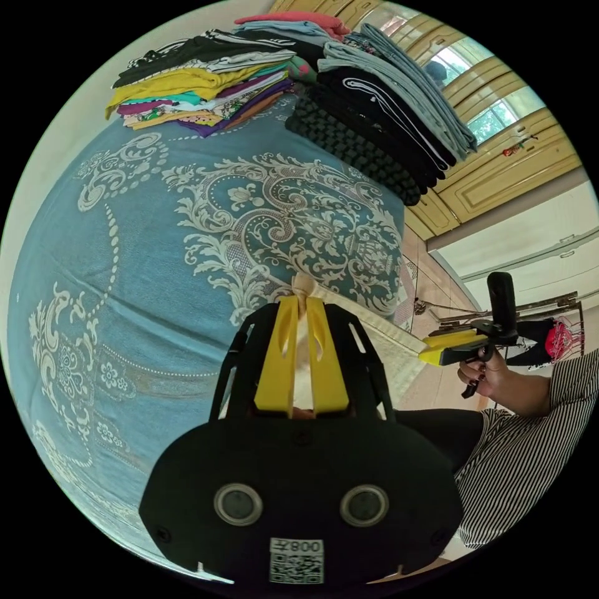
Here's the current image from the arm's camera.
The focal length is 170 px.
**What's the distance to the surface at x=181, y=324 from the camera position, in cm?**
Maybe 31.6 centimeters.

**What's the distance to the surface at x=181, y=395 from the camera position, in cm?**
Maybe 29.0 centimeters.

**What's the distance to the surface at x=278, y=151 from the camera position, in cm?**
Maybe 47.2 centimeters.

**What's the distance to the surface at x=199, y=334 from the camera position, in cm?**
Maybe 32.6 centimeters.

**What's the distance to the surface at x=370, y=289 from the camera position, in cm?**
Maybe 47.9 centimeters.

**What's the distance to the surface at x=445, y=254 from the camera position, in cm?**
Maybe 218.8 centimeters.

